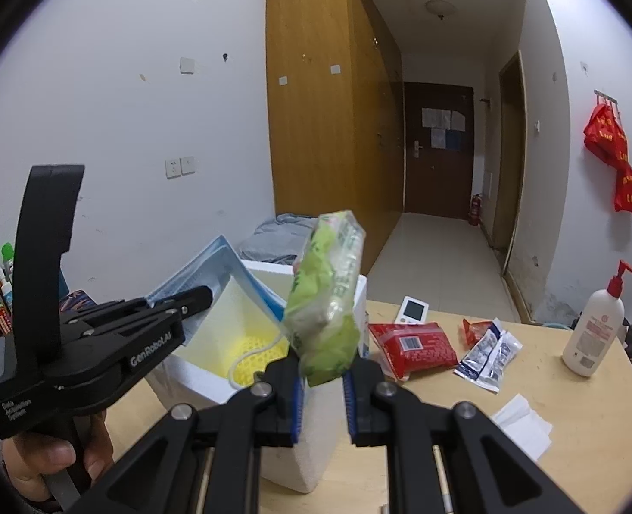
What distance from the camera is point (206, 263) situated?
7.64 inches

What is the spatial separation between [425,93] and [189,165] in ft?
11.56

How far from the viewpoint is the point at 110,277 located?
823 millimetres

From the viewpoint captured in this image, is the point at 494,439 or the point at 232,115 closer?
the point at 494,439

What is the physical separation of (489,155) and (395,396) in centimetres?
376.5

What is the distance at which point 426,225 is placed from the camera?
3319mm

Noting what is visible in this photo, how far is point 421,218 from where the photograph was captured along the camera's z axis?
363.4 centimetres

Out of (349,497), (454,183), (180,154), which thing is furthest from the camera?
(454,183)

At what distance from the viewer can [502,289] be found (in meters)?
1.80

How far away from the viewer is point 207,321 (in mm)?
265

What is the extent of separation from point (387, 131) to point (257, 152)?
1408 mm

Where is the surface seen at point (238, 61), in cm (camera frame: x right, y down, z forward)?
(-47.3, -118.2, 121.4)

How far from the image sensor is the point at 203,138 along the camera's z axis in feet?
3.83

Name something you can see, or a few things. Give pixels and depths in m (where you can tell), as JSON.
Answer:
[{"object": "wooden table", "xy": [580, 429]}, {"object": "red tissue pack", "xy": [412, 350], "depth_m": 0.302}, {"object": "green tissue pack", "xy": [326, 304], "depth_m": 0.091}, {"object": "pump bottle", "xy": [593, 335]}, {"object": "mask", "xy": [210, 266], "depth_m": 0.197}]

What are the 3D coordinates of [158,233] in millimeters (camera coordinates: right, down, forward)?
(-707, -113, 1032)

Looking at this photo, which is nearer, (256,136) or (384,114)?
(256,136)

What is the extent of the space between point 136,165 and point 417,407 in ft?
3.93

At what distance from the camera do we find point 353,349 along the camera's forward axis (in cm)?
9.2
